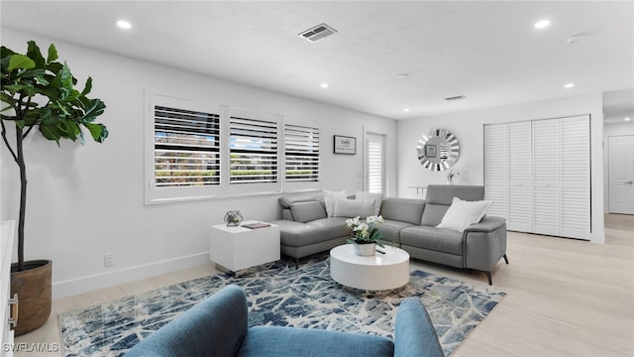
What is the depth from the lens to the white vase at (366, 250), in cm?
301.2
